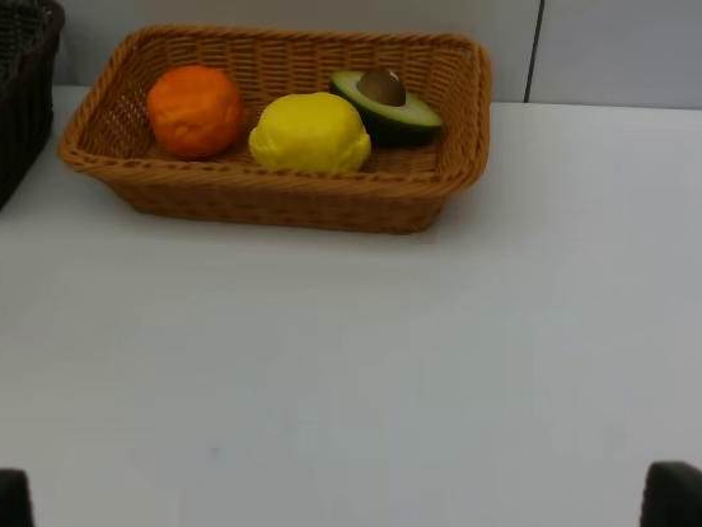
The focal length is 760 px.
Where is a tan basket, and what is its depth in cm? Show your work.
Location: (401, 190)
Endpoints: (70, 122), (489, 136)
Apparent size = sqrt((489 - 70)^2 + (136 - 122)^2) = 419 px
Real size ≈ 29.5 cm
Depth = focal length * real size / apparent size = 760 * 29.5 / 419 = 53.5 cm
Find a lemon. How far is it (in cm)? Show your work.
Location: (313, 133)
Endpoints: (252, 132), (365, 132)
Apparent size = 365 - 252 = 113 px
Real size ≈ 8.1 cm
Depth = focal length * real size / apparent size = 760 * 8.1 / 113 = 54.5 cm
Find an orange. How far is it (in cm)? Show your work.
Location: (195, 107)
Endpoints: (151, 124), (241, 97)
Apparent size = sqrt((241 - 151)^2 + (124 - 97)^2) = 94 px
Real size ≈ 7.1 cm
Depth = focal length * real size / apparent size = 760 * 7.1 / 94 = 57.4 cm
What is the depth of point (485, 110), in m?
0.541
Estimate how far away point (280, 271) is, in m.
0.536
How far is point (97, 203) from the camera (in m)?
0.599
